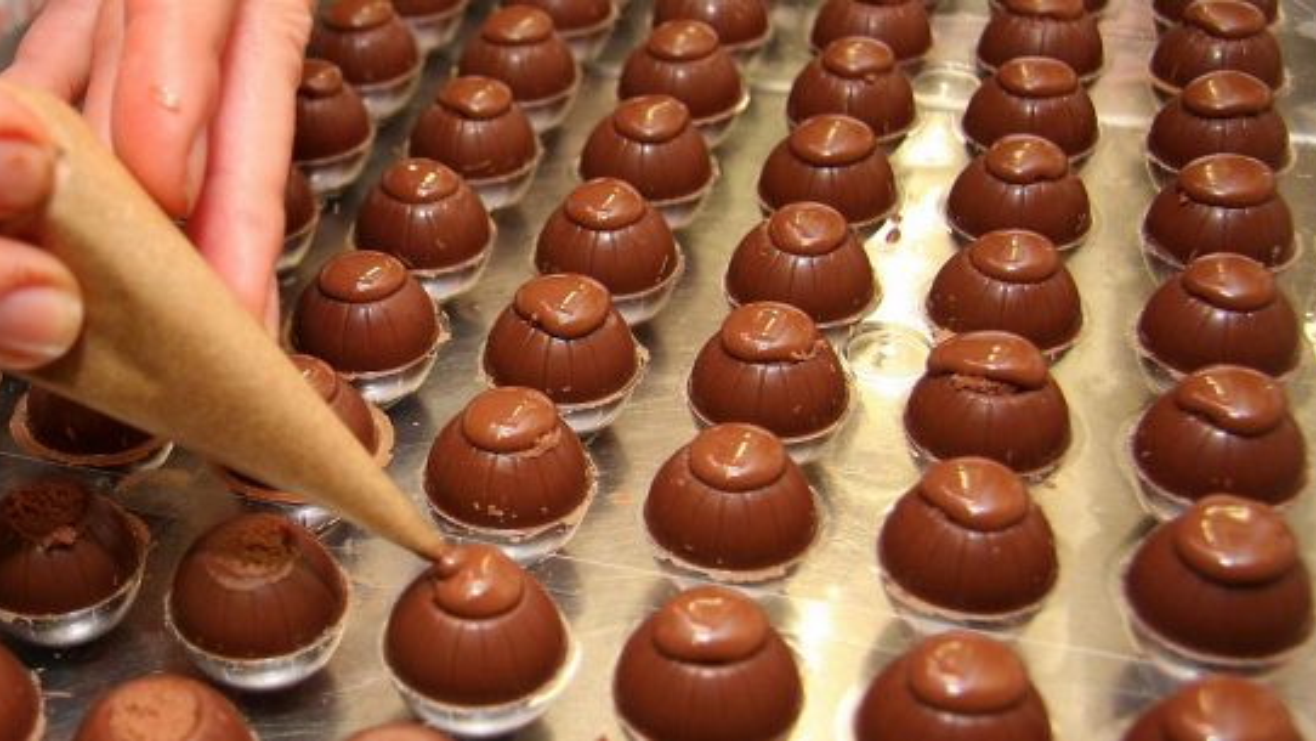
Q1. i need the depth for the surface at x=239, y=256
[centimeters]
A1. approx. 39.9 cm

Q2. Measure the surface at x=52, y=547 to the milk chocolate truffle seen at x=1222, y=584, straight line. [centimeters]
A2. approx. 17.9 cm

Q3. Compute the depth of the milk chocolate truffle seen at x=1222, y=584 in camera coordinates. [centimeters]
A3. approx. 37.8 cm

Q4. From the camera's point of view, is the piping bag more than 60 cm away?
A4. no

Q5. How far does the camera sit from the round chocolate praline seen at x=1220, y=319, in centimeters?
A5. approx. 43.3 cm

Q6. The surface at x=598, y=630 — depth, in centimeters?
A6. approx. 40.8 cm

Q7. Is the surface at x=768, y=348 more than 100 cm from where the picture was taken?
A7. no

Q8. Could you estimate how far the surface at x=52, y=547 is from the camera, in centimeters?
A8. approx. 40.9 cm

